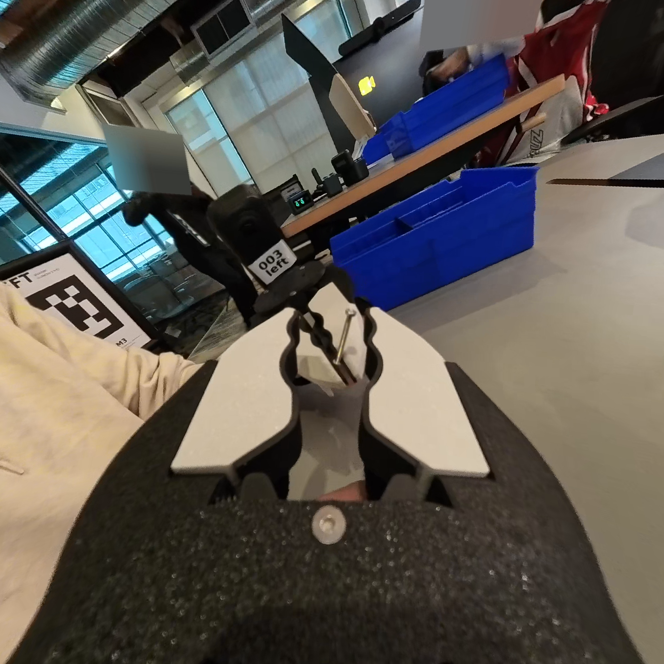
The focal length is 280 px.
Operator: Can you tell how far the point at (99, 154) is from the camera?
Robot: 3.702m
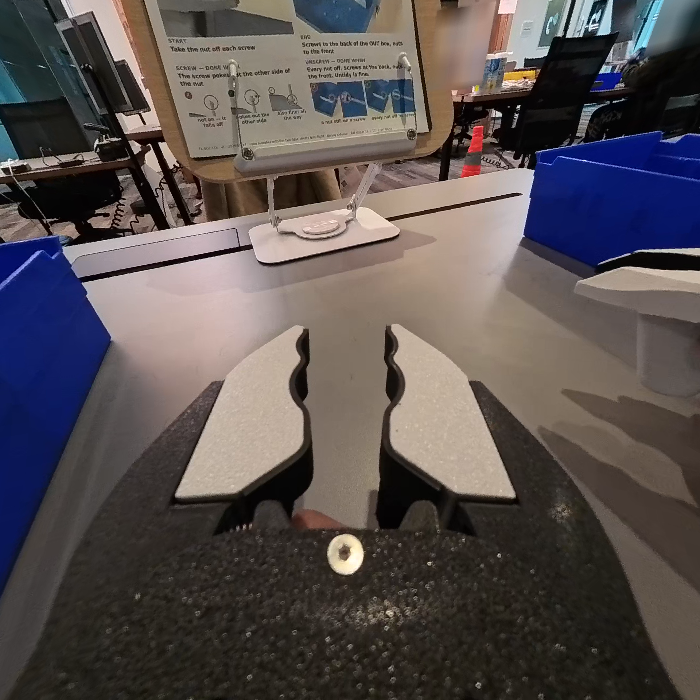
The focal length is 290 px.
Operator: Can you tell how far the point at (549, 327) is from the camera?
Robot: 0.273m
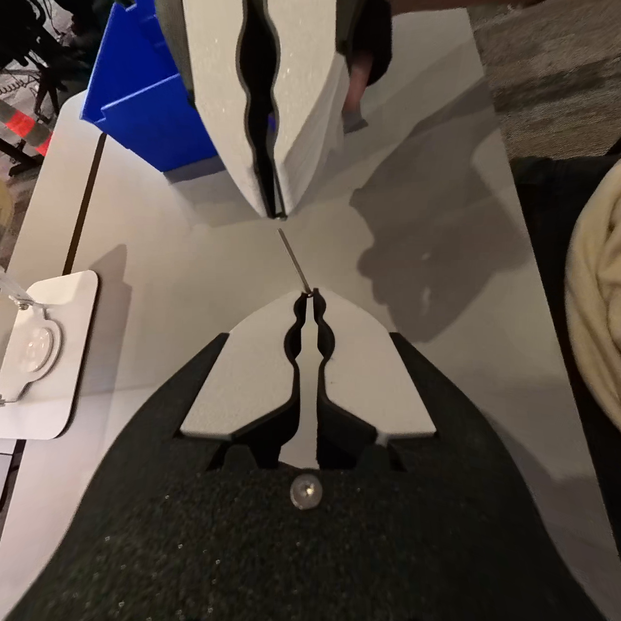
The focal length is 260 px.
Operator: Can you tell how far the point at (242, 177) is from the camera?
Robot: 0.109m
